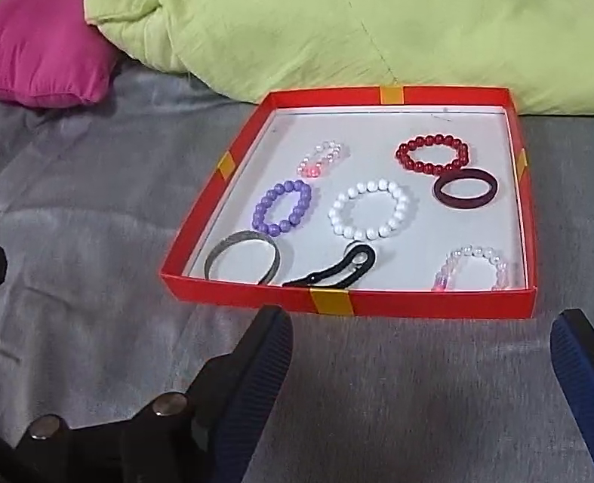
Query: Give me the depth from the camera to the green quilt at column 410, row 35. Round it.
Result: Approximately 18 inches.
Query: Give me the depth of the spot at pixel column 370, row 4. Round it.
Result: Approximately 18 inches.
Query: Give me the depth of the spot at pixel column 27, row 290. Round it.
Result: Approximately 16 inches.
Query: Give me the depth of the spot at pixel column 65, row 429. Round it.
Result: Approximately 3 inches.
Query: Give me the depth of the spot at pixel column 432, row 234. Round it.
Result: Approximately 13 inches.
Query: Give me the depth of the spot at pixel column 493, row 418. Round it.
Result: Approximately 9 inches.
